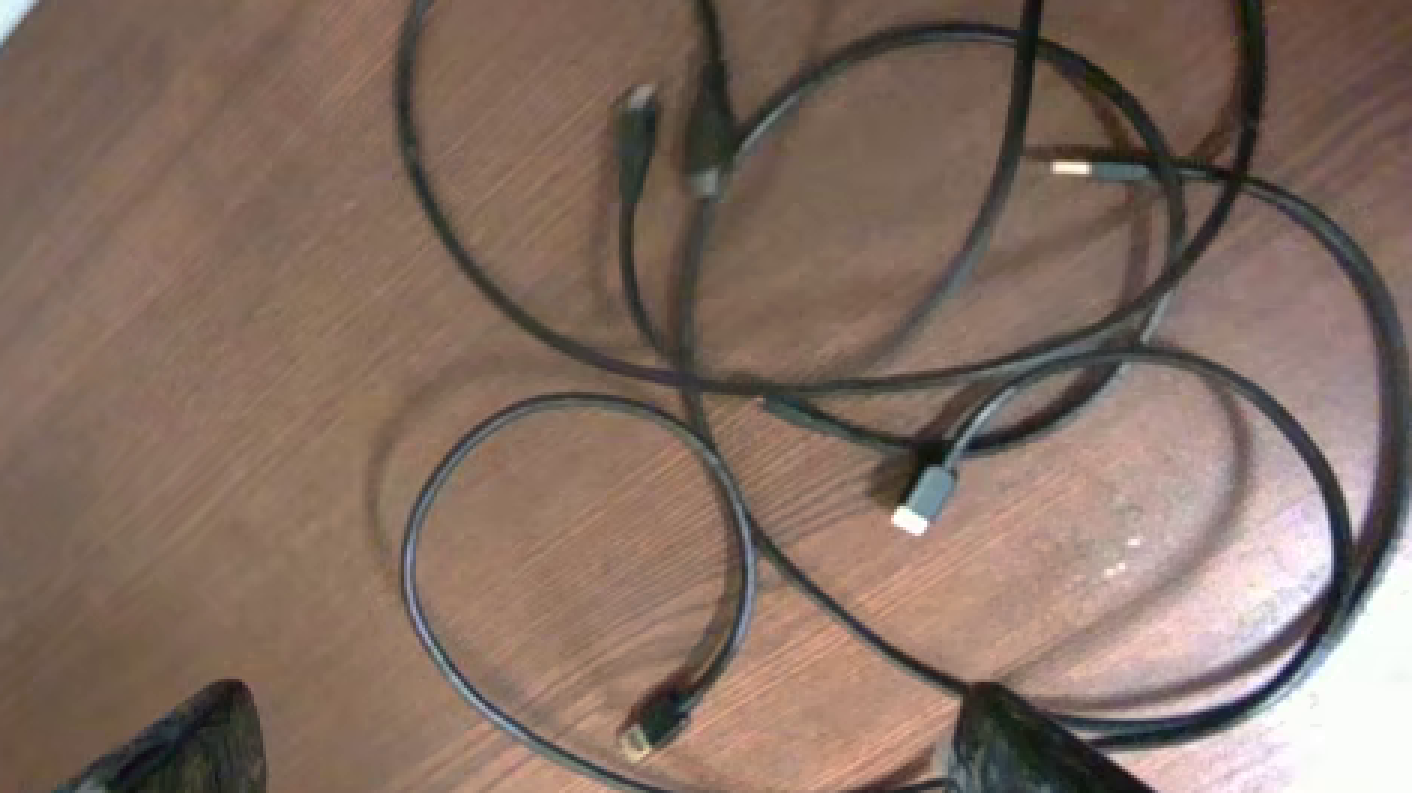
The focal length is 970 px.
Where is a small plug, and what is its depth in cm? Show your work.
Pixel: (928, 495)
Endpoints: (906, 528), (947, 469)
Span in pixels = √((947 - 906)² + (528 - 469)²) = 72 px
Actual span ≈ 2.7 cm
Distance from the camera = focal length · actual span / span in pixels = 970 · 2.7 / 72 = 36.4 cm
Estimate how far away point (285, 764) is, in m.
0.453
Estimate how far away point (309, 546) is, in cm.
44.3
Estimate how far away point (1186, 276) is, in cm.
34.1
